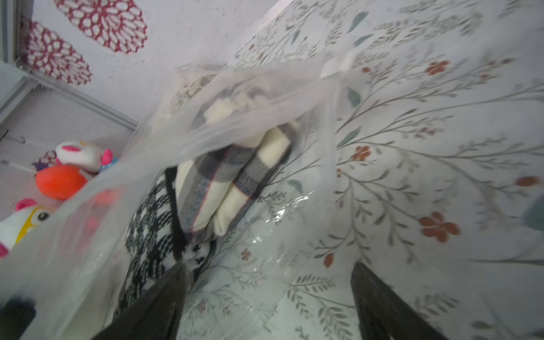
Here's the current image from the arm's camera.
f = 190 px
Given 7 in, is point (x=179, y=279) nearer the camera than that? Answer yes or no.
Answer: Yes
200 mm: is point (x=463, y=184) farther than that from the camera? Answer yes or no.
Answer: No
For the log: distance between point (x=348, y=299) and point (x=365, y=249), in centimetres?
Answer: Around 4 cm.
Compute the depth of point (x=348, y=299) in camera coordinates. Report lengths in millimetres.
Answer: Looks like 143 mm.
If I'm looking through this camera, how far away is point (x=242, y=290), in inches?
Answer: 8 in or so.
